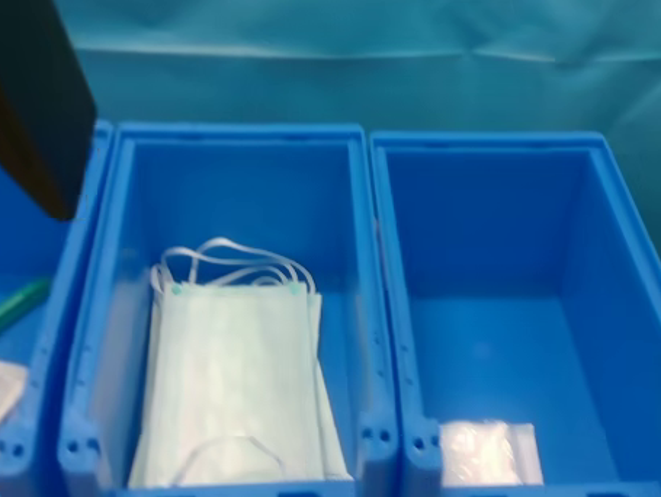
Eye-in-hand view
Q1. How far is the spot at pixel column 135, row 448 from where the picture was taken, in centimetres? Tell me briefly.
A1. Around 53 cm.

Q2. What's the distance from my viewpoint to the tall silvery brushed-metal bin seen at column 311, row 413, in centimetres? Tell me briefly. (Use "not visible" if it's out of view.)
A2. not visible

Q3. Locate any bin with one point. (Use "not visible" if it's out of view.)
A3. column 539, row 349

